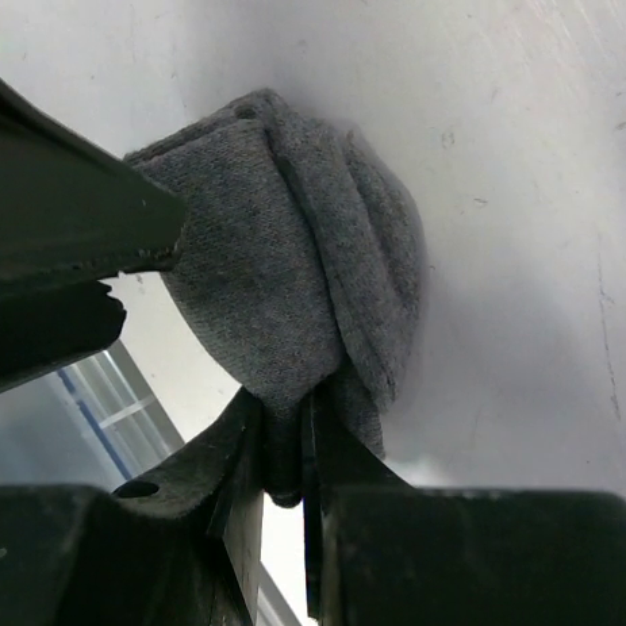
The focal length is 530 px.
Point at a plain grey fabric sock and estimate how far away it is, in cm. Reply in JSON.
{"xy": [292, 281], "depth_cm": 11.9}
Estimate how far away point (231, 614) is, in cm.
7.8
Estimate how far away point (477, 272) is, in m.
0.117
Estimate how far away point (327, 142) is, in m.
0.116
